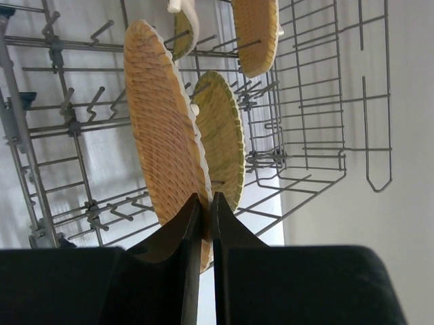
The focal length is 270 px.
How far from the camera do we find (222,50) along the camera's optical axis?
1.540ft

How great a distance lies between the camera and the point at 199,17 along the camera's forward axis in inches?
17.11

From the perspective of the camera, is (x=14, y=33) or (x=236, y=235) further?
(x=14, y=33)

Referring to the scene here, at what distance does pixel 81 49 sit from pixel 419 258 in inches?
25.06

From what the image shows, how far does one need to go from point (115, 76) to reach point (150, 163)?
19.1 cm

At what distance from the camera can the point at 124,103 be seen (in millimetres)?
361

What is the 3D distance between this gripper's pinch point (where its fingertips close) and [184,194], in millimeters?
41

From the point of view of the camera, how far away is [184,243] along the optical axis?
8.0cm

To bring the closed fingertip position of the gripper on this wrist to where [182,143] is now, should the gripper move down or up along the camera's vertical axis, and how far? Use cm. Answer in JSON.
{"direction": "up", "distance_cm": 3.2}

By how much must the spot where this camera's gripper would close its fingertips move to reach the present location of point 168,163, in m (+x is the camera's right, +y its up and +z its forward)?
(-0.031, 0.020, 0.049)

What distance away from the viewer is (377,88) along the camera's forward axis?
0.446 meters

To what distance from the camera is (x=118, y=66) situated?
0.355m

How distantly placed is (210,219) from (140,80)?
0.131 metres

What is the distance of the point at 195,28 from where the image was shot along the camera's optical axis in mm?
241

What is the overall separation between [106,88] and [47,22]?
9.3cm

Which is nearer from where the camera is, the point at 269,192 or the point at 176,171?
the point at 176,171

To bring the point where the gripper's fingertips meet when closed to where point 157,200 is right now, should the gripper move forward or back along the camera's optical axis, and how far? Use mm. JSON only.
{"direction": "forward", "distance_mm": 81}

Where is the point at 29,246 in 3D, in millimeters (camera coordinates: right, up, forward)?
(-214, -93, 301)

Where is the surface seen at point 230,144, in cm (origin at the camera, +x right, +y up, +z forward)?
(1.4, 2.2, 29.6)

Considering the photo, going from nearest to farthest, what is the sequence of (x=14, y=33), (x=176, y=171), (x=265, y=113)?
1. (x=176, y=171)
2. (x=14, y=33)
3. (x=265, y=113)

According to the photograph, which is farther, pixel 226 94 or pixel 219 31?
pixel 219 31

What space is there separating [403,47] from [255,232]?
436 mm

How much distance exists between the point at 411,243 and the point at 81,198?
22.07 inches

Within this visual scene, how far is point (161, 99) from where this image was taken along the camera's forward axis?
0.177 meters

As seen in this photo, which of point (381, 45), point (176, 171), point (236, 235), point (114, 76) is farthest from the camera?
point (381, 45)

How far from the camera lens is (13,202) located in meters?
0.290

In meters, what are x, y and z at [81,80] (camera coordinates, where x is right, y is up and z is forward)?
(-0.167, 0.103, 0.325)
